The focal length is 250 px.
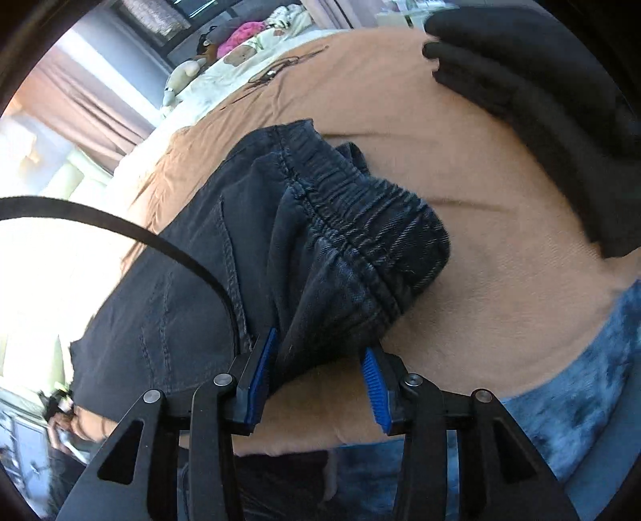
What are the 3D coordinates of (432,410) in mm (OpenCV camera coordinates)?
(35, 41, 61)

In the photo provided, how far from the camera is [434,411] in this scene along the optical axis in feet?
0.20

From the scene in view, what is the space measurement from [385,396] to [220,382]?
54mm

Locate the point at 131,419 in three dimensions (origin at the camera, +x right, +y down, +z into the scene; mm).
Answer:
(-57, 45, 53)

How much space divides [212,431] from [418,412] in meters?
0.06

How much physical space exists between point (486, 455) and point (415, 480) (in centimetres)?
2.3

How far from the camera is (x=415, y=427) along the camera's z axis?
0.185ft

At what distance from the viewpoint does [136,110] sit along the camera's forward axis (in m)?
1.07

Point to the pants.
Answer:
[341, 224]

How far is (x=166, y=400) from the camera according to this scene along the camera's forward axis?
0.07 metres

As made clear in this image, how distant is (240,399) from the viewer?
2.77 inches

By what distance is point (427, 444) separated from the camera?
0.164 feet

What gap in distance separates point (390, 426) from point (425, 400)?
0.01 metres

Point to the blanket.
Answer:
[500, 240]

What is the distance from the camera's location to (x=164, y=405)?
0.06 metres

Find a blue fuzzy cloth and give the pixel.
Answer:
(580, 380)

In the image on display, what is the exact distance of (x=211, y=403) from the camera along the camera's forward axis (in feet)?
0.21

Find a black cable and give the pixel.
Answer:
(119, 228)
